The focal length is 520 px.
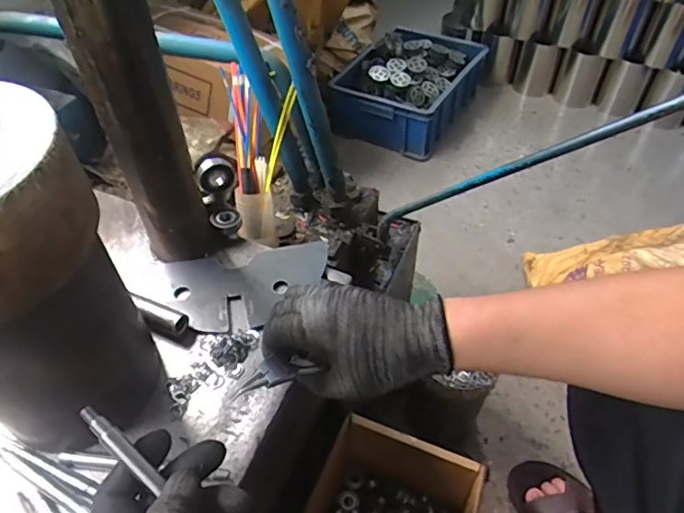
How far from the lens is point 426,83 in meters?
1.422

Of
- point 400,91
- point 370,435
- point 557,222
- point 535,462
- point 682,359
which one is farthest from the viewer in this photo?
point 400,91

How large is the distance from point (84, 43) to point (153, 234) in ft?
0.681

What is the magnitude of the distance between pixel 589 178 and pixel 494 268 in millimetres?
456

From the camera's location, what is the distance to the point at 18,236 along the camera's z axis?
0.883 ft

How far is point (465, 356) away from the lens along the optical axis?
40.8cm

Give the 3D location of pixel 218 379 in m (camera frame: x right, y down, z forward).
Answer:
(-0.110, 0.109, 0.467)

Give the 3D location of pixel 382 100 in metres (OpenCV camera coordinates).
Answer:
(0.106, -0.403, 1.358)

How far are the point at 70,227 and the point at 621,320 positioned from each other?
14.62 inches

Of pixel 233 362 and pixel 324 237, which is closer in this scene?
pixel 233 362

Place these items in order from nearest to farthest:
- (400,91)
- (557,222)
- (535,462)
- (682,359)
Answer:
(682,359)
(535,462)
(557,222)
(400,91)

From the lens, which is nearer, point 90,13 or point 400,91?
point 90,13

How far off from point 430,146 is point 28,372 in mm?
1188

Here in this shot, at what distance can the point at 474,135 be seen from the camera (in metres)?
1.494

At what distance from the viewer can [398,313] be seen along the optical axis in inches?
16.79

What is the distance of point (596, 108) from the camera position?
1595 mm

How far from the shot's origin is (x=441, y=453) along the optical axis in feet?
2.179

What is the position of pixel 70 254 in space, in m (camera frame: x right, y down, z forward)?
(-0.159, -0.001, 0.307)

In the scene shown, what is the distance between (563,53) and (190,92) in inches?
42.85

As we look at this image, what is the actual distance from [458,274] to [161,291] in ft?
2.455

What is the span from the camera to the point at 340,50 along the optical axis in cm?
147.9

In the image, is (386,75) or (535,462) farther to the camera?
(386,75)

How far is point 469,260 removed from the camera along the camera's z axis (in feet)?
3.826
